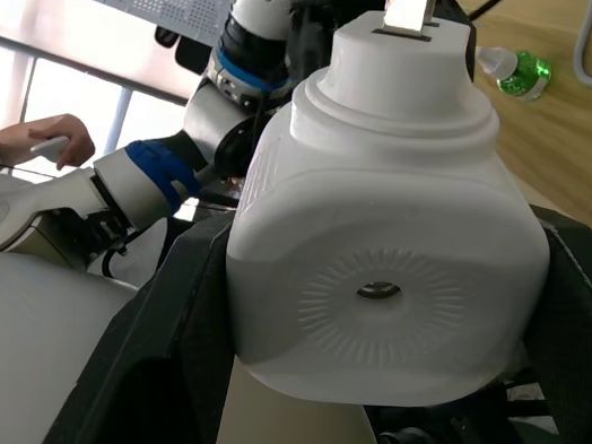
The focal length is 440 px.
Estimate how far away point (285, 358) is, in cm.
8.7
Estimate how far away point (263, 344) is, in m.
0.08
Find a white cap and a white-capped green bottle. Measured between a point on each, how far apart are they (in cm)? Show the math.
White cap: at (499, 62), depth ≈ 42.8 cm
White-capped green bottle: at (522, 76), depth ≈ 43.4 cm
Difference across the image ≈ 2.8 cm
Depth difference = 43.4 - 42.8 = 0.6 cm
Distance = √(difference across the image² + depth difference²) = √(2.8² + 0.6²) = 2.9 cm
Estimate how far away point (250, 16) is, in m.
0.30
